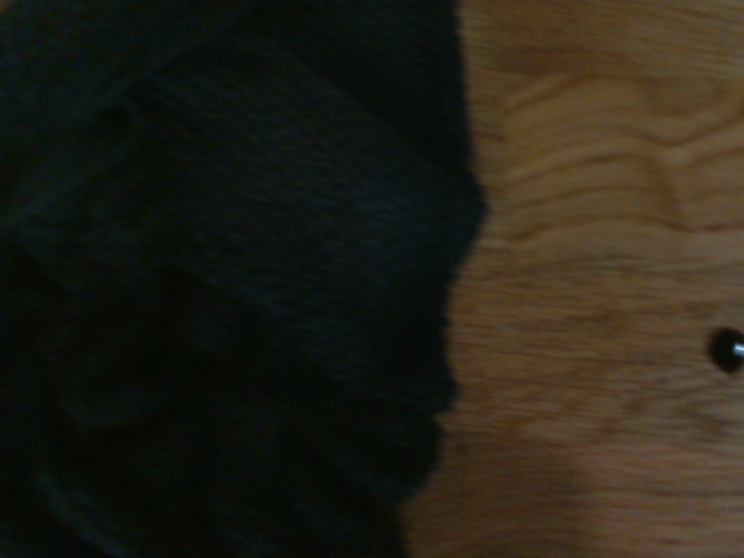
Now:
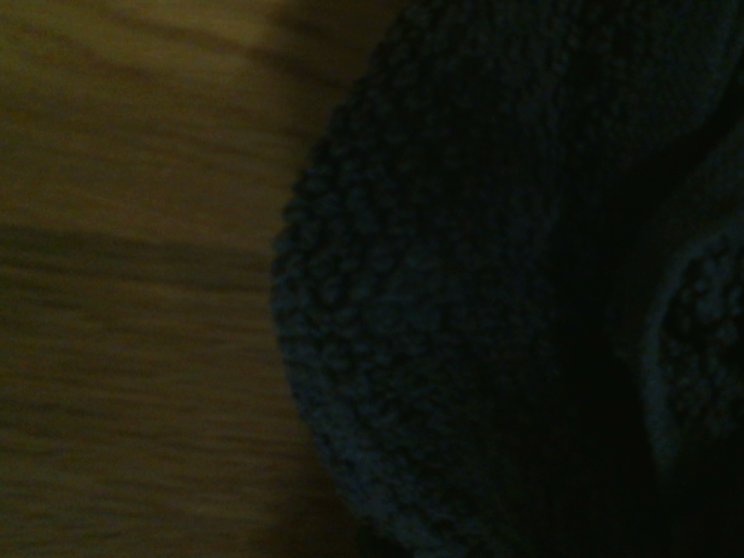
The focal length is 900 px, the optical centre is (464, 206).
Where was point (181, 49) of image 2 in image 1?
out of view
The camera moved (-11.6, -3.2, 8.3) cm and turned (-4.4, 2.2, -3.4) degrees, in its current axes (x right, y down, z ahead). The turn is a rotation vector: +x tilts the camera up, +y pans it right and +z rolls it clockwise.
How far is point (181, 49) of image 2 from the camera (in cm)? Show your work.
Match in image 1: out of view, so can't triangulate
Depth by eye ≈ 14.5 cm
